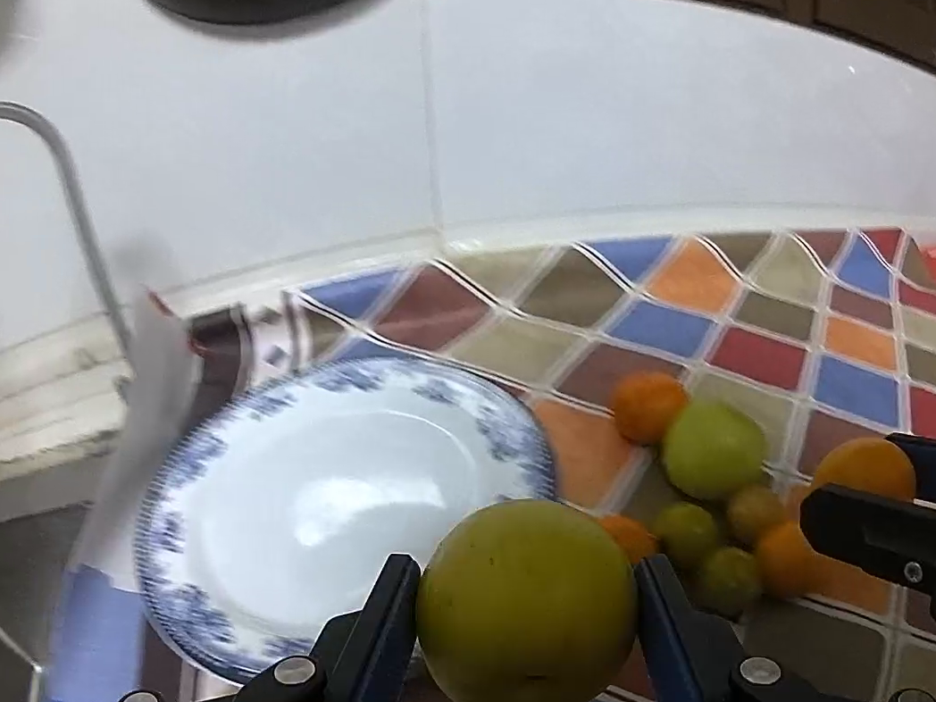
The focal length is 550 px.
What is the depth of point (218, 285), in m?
0.36
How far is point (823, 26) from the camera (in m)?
0.41
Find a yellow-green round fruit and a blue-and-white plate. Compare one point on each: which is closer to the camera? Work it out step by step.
Yellow-green round fruit: pixel (524, 592), depth ≈ 9.8 cm
Blue-and-white plate: pixel (271, 520), depth ≈ 25.2 cm
Compare the depths: 9.8 < 25.2
Closer to the camera: yellow-green round fruit
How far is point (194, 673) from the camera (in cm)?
18.6
